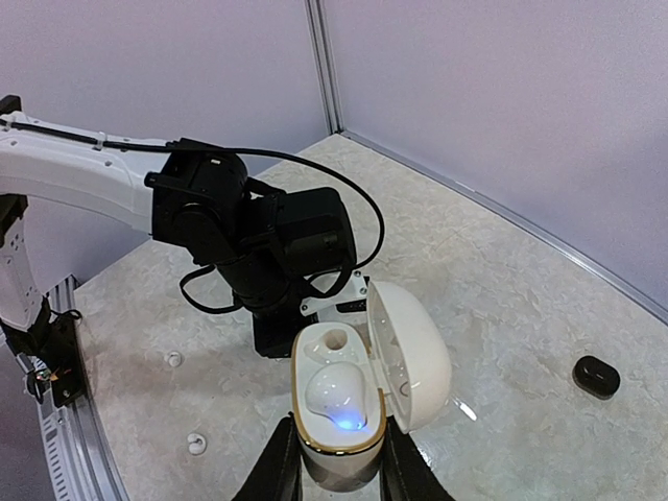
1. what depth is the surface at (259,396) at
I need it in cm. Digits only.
41.1
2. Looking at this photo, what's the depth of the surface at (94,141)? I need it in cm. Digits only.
22.2
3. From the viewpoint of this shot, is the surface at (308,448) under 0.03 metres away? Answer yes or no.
no
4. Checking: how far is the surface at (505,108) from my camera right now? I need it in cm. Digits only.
47.8
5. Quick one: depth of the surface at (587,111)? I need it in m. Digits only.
0.369
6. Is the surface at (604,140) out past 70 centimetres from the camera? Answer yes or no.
no
